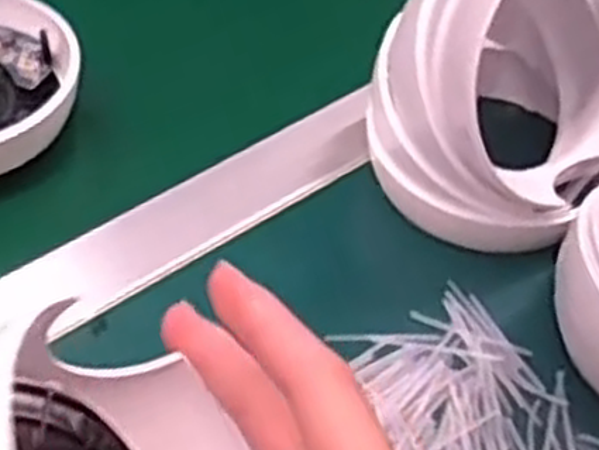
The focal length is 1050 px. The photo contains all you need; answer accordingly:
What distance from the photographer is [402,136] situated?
44.6 centimetres

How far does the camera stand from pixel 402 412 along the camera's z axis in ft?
1.312

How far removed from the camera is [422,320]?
436 millimetres

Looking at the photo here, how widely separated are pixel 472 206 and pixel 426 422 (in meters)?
0.092

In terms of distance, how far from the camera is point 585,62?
0.491 meters

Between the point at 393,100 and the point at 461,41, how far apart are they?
0.160 feet

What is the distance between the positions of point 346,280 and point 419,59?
102 mm

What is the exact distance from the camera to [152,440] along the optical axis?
28.2 cm

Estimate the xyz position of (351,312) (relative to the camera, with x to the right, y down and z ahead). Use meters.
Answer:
(0.022, 0.037, 0.447)

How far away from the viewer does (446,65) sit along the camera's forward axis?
16.08 inches

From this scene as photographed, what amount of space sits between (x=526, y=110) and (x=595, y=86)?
4.2cm

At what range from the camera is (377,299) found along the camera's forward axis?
17.74 inches

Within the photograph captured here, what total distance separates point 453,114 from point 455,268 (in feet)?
0.247

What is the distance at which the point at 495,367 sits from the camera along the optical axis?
42.2 cm

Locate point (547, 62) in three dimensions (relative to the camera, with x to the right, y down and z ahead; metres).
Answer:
(0.120, -0.079, 0.510)

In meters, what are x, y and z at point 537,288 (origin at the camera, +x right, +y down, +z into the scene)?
(0.099, 0.026, 0.437)

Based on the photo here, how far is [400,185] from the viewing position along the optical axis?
46.6 centimetres

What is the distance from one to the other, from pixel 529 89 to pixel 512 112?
0.047 ft
